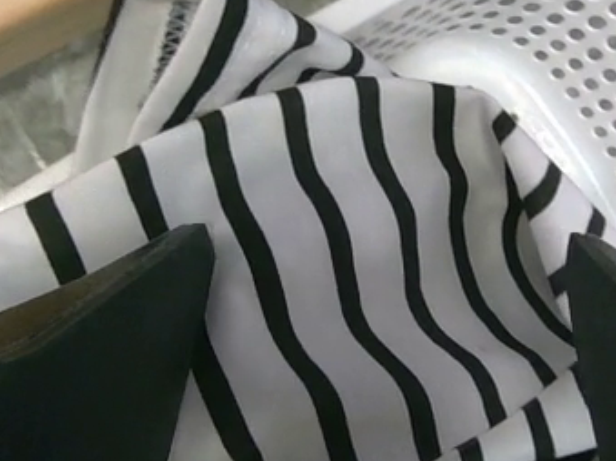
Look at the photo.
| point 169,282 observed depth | 13 cm |
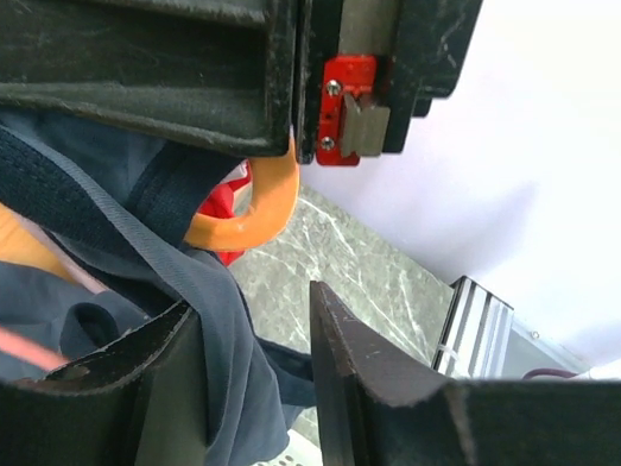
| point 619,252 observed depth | 61 cm |
